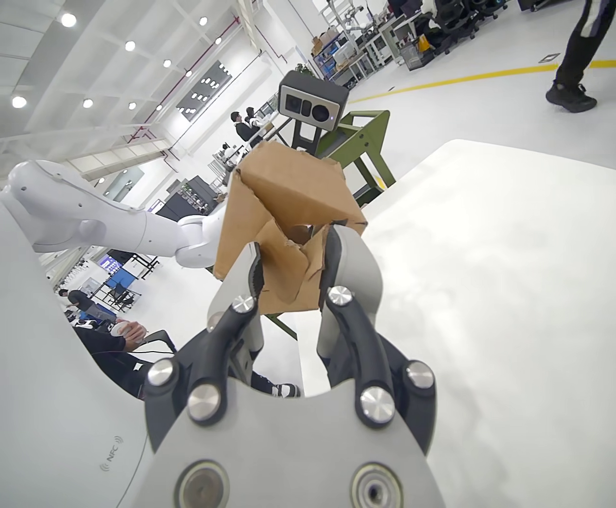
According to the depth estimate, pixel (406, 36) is 3.49 m from the camera.
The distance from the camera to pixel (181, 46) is 4.84 m.
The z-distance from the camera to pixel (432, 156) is 0.60 m.
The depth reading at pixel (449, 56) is 2.99 m.
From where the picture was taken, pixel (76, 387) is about 0.26 m away.
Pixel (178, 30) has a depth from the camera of 4.36 m.
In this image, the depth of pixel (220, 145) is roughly 5.98 m.
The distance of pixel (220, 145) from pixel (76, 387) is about 6.64 m.
